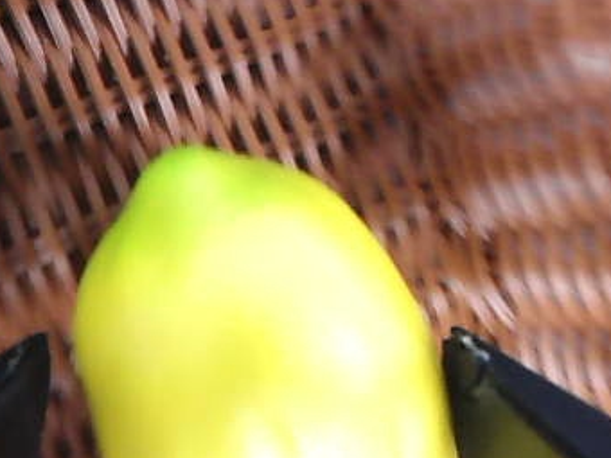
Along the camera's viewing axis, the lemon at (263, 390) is 4.5 inches out.
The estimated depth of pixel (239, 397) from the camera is 4.4 inches.
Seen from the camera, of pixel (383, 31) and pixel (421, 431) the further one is pixel (383, 31).
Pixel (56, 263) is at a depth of 6.3 inches.
